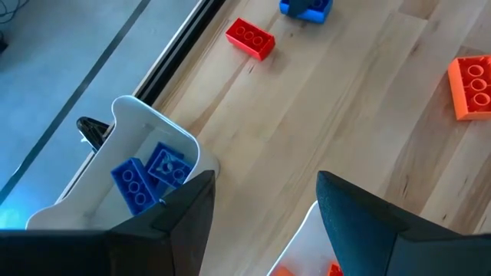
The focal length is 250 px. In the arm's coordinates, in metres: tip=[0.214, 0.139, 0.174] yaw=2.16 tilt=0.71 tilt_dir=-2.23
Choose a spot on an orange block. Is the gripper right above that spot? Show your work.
Orange block: at (469, 69)
Going straight down, the gripper lands at: (301, 206)
Offset right in the picture ≈ 0.186 m
Offset up in the picture ≈ 0.134 m
Picture right, in the arm's axes = (cos(yaw), sin(yaw)) = (cos(2.16), sin(2.16)) = (-0.556, 0.831)
Picture up, in the arm's axes = (-sin(yaw), cos(yaw)) = (-0.831, -0.556)
Move = offset right · picture right + offset up · picture up = 0.186 · (-0.556, 0.831) + 0.134 · (-0.831, -0.556) = (-0.215, 0.080) m
Goal = tip + move = (0.214, 0.139) + (-0.215, 0.080) = (-0.001, 0.219) m
Distance to move = √((-0.215)² + 0.080²) = 0.229 m
Lined up (within 0.02 m)? 0.229 ≥ 0.02, so no
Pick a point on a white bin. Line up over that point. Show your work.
White bin: at (93, 208)
Going straight down, the gripper lands at: (301, 206)
Offset right in the picture ≈ -0.280 m
Offset up in the picture ≈ 0.002 m
Picture right, in the arm's axes = (cos(yaw), sin(yaw)) = (cos(2.16), sin(2.16)) = (-0.556, 0.831)
Picture up, in the arm's axes = (-sin(yaw), cos(yaw)) = (-0.831, -0.556)
Move = offset right · picture right + offset up · picture up = -0.280 · (-0.556, 0.831) + 0.002 · (-0.831, -0.556) = (0.154, -0.234) m
Goal = tip + move = (0.214, 0.139) + (0.154, -0.234) = (0.368, -0.095) m
Distance to move = √(0.154² + (-0.234)²) = 0.280 m
Lined up before moving (within 0.02 m)? 0.280 ≥ 0.02, so no
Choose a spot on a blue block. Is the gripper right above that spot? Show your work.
Blue block: at (130, 175)
Going straight down, the gripper lands at: (301, 206)
Offset right in the picture ≈ -0.201 m
Offset up in the picture ≈ 0.038 m
Picture right, in the arm's axes = (cos(yaw), sin(yaw)) = (cos(2.16), sin(2.16)) = (-0.556, 0.831)
Picture up, in the arm's axes = (-sin(yaw), cos(yaw)) = (-0.831, -0.556)
Move = offset right · picture right + offset up · picture up = -0.201 · (-0.556, 0.831) + 0.038 · (-0.831, -0.556) = (0.080, -0.188) m
Goal = tip + move = (0.214, 0.139) + (0.080, -0.188) = (0.294, -0.049) m
Distance to move = √(0.080² + (-0.188)²) = 0.204 m
Lined up (within 0.02 m)? 0.204 ≥ 0.02, so no
